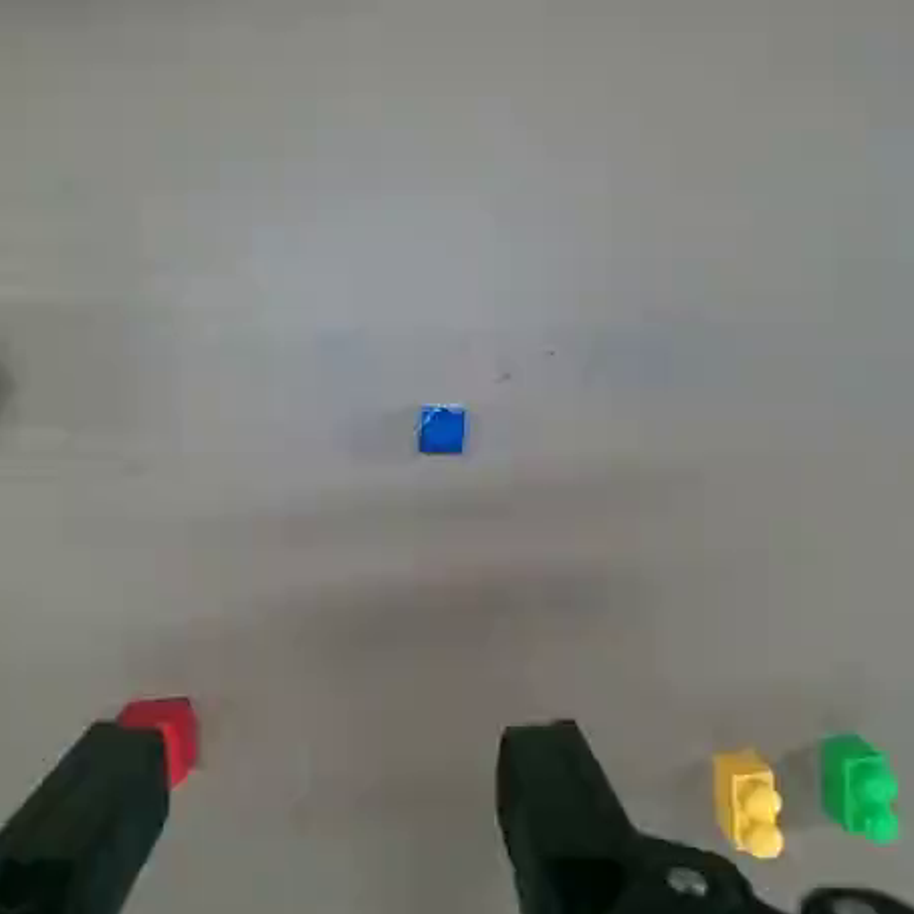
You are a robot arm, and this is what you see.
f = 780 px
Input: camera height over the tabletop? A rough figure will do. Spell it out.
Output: Five hundred eighty-two millimetres.
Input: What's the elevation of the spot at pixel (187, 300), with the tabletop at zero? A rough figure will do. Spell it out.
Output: Zero millimetres.
